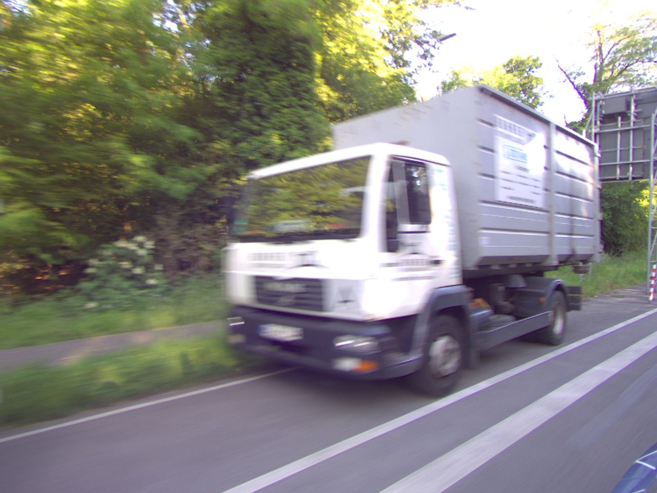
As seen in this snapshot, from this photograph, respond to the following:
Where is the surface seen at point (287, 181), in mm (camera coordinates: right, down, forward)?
(-533, -818, 5857)

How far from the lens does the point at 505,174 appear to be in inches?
225

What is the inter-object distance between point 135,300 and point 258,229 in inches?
221

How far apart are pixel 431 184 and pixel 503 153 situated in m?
1.57

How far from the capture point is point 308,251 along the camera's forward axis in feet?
14.1

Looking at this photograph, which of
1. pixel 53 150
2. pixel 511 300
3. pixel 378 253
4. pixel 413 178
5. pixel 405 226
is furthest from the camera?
pixel 53 150

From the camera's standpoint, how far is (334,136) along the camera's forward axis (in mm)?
6770

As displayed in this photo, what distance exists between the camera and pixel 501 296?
6.38m

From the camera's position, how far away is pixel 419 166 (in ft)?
16.7

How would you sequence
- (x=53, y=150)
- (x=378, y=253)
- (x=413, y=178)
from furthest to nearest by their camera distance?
(x=53, y=150), (x=413, y=178), (x=378, y=253)

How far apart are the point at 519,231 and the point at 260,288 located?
3432 mm

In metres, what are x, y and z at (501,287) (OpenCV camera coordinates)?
(2.31, 0.53, 6.37)

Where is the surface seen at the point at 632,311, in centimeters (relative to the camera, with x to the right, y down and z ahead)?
(644, 133, 1037)

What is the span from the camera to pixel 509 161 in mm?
5755

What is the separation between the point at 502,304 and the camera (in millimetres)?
6324

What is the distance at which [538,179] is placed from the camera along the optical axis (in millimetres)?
6440

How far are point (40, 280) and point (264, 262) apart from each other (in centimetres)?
2041

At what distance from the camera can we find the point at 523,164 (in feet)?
19.8

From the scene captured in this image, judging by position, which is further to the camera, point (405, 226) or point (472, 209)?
point (472, 209)

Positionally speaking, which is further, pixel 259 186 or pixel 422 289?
pixel 259 186

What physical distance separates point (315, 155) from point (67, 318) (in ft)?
19.7

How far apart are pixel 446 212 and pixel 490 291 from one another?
6.82ft
